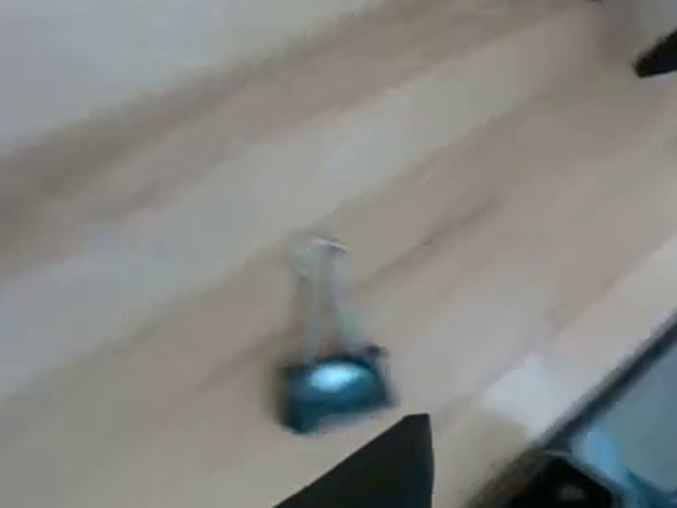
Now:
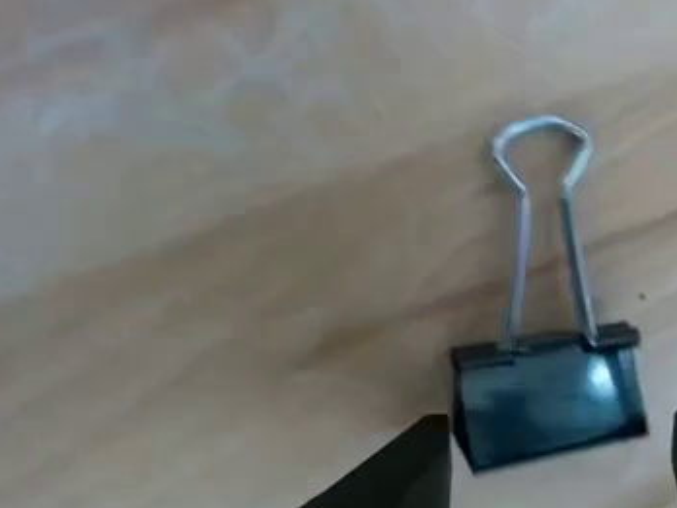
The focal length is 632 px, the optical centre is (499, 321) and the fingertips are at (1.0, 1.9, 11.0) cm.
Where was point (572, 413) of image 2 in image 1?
[352, 395]
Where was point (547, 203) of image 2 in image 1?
[322, 282]
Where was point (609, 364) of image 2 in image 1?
[367, 368]
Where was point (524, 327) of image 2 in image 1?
[322, 348]
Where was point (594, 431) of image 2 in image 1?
[367, 402]
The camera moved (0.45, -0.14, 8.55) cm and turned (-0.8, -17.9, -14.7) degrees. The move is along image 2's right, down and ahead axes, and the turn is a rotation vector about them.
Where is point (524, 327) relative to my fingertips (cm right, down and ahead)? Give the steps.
Match in image 1: (322, 348)
Lens distortion: small
With the camera's turn undone = (322, 348) rotated by (0.8, 17.9, 14.7) degrees = (522, 319)
Disparity in y = 319 - 327 = -8 px, too small to triangulate
Estimated depth: about 10.9 cm
Right of the camera = (x - centre x) * depth / focal length = (524 - 499) * 10.9 / 632 = 0.4 cm
Down from the camera = (y - centre y) * depth / focal length = (327 - 321) * 10.9 / 632 = 0.1 cm
Offset = (right, down, depth) - fingertips = (0.4, 0.1, 10.9) - (1.0, 1.9, 11.0) = (-0.6, -1.8, -0.1) cm
Between the fingers? maybe
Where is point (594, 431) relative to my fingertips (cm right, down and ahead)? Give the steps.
Match in image 1: (367, 402)
Lens distortion: small
With the camera's turn undone = (367, 402) rotated by (0.8, 17.9, 14.7) degrees = (550, 381)
Disparity in y = 381 - 431 = -50 px
Pixels from centre = 381 - 321 = 60 px
Depth = (focal length * move down - pixels from centre * move ahead) / disparity = (632 * (-0.14) - 60 * 8.55) / (-50) = (-88.48 - 513) / (-50) = -601.48 / (-50) = 12.0 cm
Right of the camera = (x - centre x) * depth / focal length = (594 - 499) * 12.0 / 632 = 1.8 cm
Down from the camera = (y - centre y) * depth / focal length = (431 - 321) * 12.0 / 632 = 2.1 cm
Offset = (right, down, depth) - fingertips = (1.8, 2.1, 12.0) - (1.0, 1.9, 11.0) = (0.8, 0.2, 1.0) cm
Between the fingers? maybe
